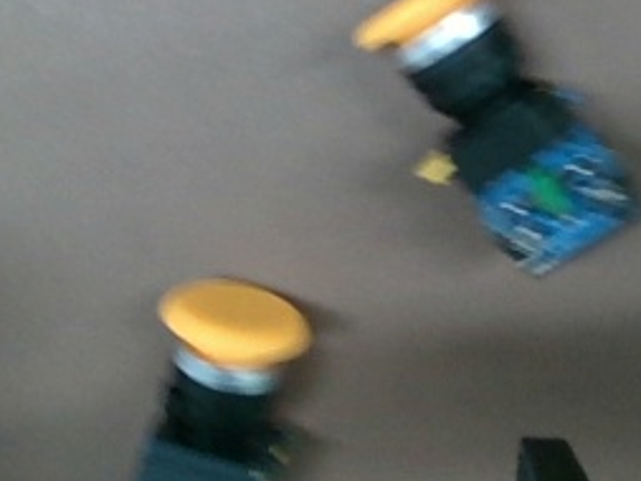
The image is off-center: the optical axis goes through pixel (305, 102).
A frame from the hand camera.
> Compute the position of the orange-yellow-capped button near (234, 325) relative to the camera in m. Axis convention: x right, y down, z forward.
[-0.019, 0.060, 0.262]
